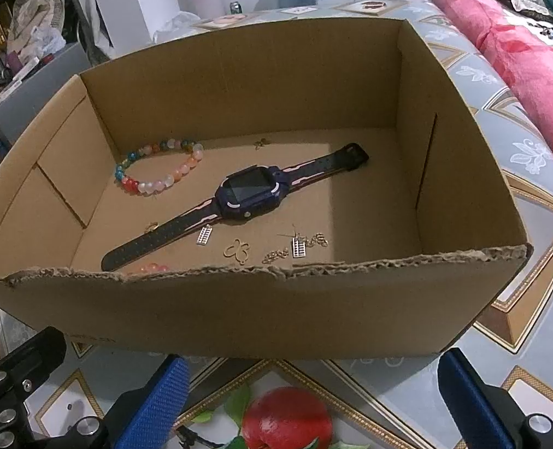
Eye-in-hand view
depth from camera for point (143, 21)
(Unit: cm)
157.9
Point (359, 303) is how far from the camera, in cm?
11.4
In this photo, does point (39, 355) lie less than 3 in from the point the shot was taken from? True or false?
False
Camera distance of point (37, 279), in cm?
11.6
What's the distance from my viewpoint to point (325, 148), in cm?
29.4
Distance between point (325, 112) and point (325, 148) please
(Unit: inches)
1.4
